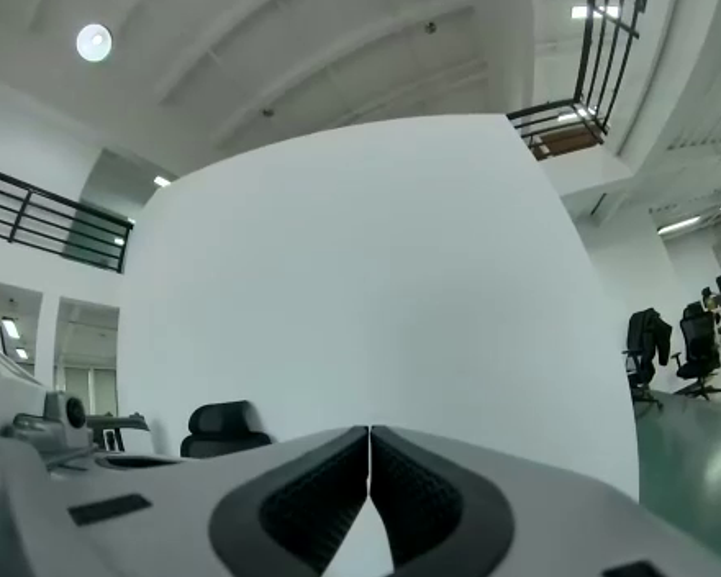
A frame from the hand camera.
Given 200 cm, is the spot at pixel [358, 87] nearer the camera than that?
No
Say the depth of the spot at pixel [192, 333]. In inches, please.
52.1 in
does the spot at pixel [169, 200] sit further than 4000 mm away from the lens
No
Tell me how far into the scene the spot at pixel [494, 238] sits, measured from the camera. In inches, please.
28.4 in
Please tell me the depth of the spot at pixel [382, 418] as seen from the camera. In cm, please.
74.2 cm
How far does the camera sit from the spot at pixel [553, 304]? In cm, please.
59.7 cm
